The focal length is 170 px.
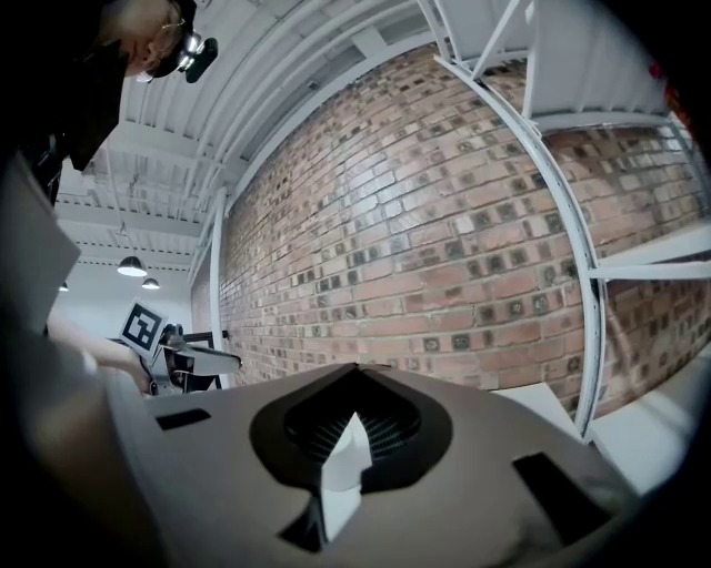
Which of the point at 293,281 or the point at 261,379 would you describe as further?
the point at 261,379

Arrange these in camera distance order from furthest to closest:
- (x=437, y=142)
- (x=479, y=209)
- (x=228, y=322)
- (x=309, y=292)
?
(x=228, y=322) → (x=309, y=292) → (x=437, y=142) → (x=479, y=209)

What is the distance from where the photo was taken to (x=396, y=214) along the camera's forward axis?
50.9 cm

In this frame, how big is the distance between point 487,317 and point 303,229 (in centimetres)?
79.6

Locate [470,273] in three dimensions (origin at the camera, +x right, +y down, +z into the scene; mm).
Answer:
(294, -22, 386)

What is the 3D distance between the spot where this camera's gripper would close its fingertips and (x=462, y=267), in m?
0.416

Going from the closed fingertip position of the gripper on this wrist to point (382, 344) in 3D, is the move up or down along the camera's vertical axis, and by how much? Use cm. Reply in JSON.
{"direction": "down", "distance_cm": 14.8}

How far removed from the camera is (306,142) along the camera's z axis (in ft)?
2.750

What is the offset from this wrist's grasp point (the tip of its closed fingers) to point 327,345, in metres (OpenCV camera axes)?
(-0.114, 0.206, 0.543)

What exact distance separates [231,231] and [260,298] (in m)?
1.112

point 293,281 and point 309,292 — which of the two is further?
point 293,281

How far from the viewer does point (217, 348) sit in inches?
49.19

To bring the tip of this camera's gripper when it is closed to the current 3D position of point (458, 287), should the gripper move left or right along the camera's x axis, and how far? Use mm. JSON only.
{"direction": "right", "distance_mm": 273}

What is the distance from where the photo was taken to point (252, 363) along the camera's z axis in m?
1.089

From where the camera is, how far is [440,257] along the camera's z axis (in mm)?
431

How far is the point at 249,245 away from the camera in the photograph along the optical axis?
46.08 inches

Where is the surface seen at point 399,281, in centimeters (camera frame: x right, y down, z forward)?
(12.8, -0.2, 49.6)

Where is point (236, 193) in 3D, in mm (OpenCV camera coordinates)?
(-1356, -992, 1513)

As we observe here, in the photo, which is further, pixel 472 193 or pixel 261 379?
pixel 261 379

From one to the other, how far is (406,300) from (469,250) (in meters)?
0.224

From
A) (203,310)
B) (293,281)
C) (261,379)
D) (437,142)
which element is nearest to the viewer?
(437,142)

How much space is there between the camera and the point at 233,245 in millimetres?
1427

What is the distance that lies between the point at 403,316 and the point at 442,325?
0.114 metres

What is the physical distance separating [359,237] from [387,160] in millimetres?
312

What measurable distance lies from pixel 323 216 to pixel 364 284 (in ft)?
1.193

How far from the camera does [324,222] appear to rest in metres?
0.689

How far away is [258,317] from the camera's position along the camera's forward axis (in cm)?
101.6
